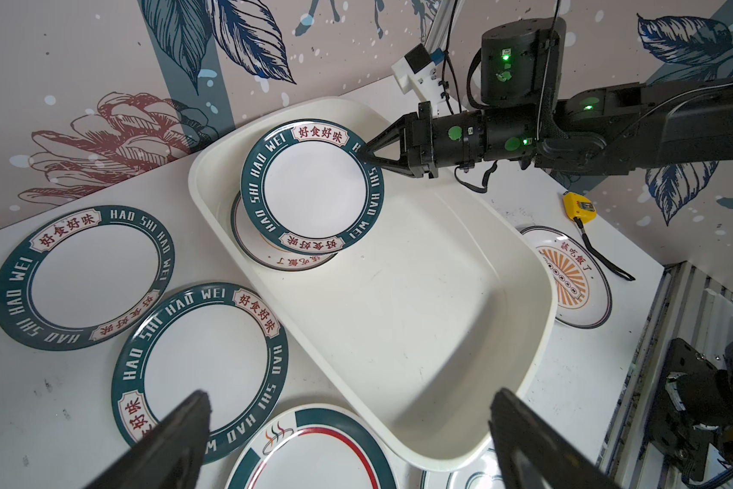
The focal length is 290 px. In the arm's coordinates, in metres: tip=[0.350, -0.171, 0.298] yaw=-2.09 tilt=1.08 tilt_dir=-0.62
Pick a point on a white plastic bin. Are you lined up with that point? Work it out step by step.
White plastic bin: pixel (421, 319)
Spot straight below the gripper: (304, 435)
Error right in the image ~ 0.158 m
Error up in the image ~ 0.133 m
Image right, in the arm's axes = (cos(yaw), sin(yaw)) = (cos(-2.09), sin(-2.09)) = (-0.496, -0.868)
Image up, in the arm's axes = (-sin(yaw), cos(yaw)) = (0.868, -0.496)
Move = error right * image right + error up * image up = 0.158 * (-0.496, -0.868) + 0.133 * (0.868, -0.496) = (0.037, -0.203) m
Goal = tip + move = (0.350, -0.171) + (0.037, -0.203) = (0.387, -0.374) m
Distance to move = sqrt(0.037**2 + (-0.203)**2) = 0.206 m
Lined up (within 0.02 m)? 0.206 >= 0.02, so no
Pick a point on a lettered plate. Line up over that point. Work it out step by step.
Lettered plate: pixel (210, 344)
Spot straight below the gripper: (304, 435)
Error right in the image ~ -0.119 m
Error up in the image ~ 0.087 m
Image right, in the arm's axes = (cos(yaw), sin(yaw)) = (cos(-2.09), sin(-2.09)) = (-0.496, -0.868)
Image up, in the arm's axes = (-sin(yaw), cos(yaw)) = (0.868, -0.496)
Move = error right * image right + error up * image up = -0.119 * (-0.496, -0.868) + 0.087 * (0.868, -0.496) = (0.135, 0.060) m
Goal = tip + move = (0.350, -0.171) + (0.135, 0.060) = (0.485, -0.111) m
Distance to move = sqrt(0.135**2 + 0.060**2) = 0.148 m
Already lined up (within 0.02 m)? 0.148 >= 0.02, so no
